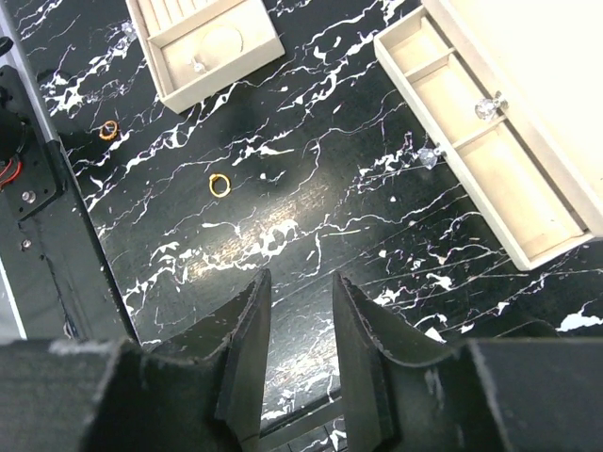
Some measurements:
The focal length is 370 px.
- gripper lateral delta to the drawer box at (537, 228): 18 centimeters right
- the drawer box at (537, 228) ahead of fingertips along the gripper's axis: 10 centimeters
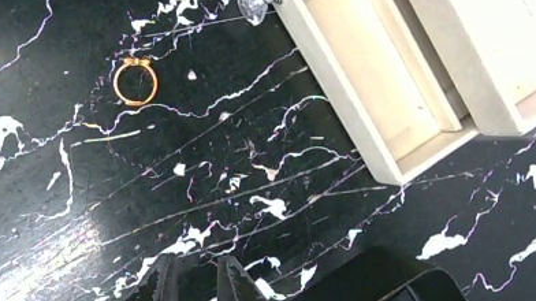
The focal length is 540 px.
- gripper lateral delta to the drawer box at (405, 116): 11 centimeters right
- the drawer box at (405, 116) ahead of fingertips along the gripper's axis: 14 centimeters
